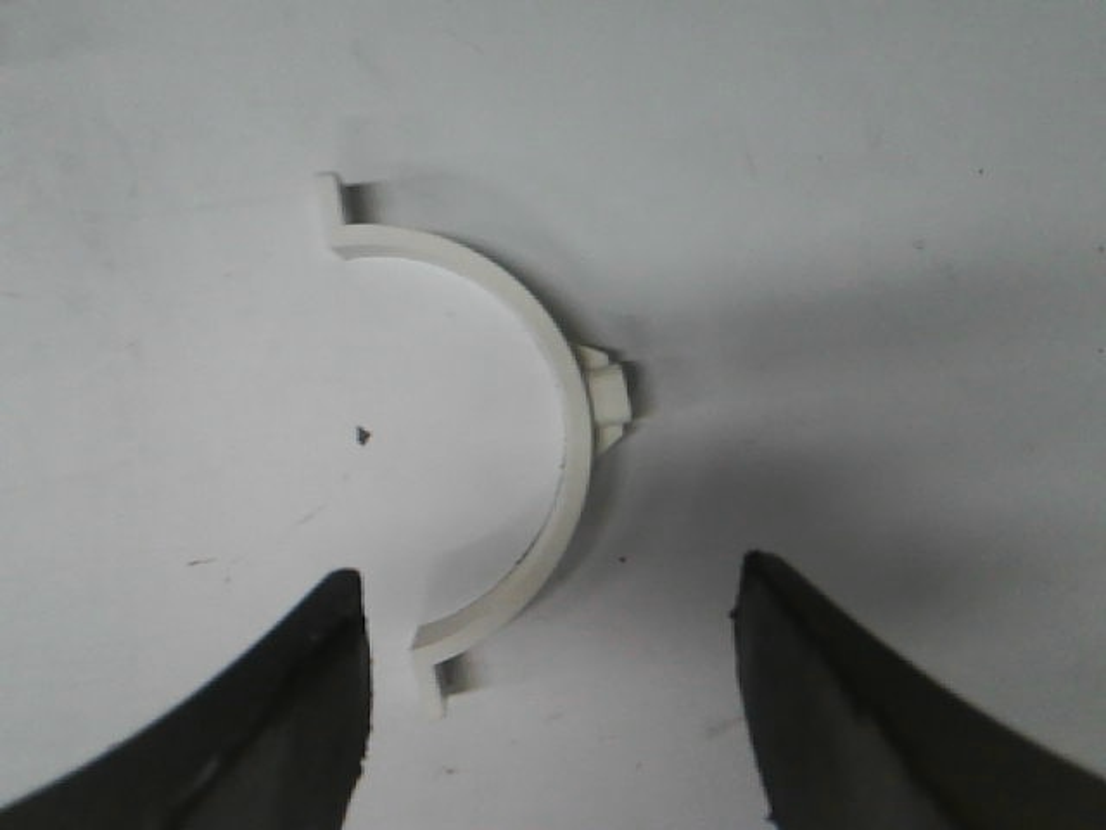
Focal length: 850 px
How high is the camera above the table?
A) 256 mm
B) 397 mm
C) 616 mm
A)
